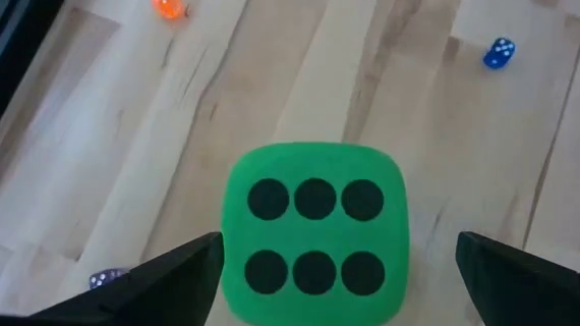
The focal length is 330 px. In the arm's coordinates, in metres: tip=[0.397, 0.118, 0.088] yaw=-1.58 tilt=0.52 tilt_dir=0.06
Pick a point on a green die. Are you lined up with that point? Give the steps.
Green die: pixel (314, 236)
Where the gripper would land: (340, 243)
Offset right in the image ≈ -0.010 m
Offset up in the image ≈ 0.003 m
Image right, in the arm's axes = (cos(yaw), sin(yaw)) = (cos(-1.58), sin(-1.58)) = (-0.009, -1.000)
Image up, in the arm's axes = (-sin(yaw), cos(yaw)) = (1.000, -0.009)
Move = offset right × image right + offset up × image up = -0.010 × (-0.009, -1.000) + 0.003 × (1.000, -0.009) = (0.003, 0.010) m
Goal = tip + move = (0.397, 0.118) + (0.003, 0.010) = (0.400, 0.128) m
Length of the move = √(0.003² + 0.010²) = 0.010 m
Lined up (within 0.02 m)? 0.010 < 0.02, so yes
